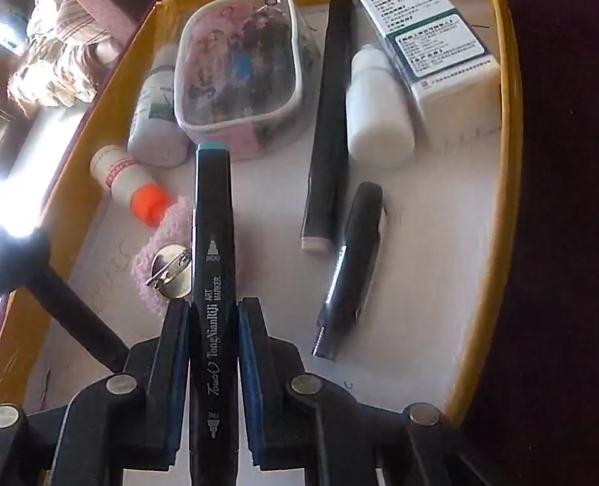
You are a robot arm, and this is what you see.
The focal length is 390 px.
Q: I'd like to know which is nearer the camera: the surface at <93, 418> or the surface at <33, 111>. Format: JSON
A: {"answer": "surface at <93, 418>"}
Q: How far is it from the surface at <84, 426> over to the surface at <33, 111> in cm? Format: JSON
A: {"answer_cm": 267.1}
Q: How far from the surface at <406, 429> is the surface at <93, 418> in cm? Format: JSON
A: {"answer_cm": 6.2}
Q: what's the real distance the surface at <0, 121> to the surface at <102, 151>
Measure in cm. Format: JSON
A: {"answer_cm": 299.9}
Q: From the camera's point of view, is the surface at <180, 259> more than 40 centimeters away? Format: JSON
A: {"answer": false}
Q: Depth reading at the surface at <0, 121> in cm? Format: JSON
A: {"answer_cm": 216.8}
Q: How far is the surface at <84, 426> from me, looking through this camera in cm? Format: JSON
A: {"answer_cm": 6.0}
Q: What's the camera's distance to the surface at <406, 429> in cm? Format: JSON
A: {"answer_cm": 7.1}
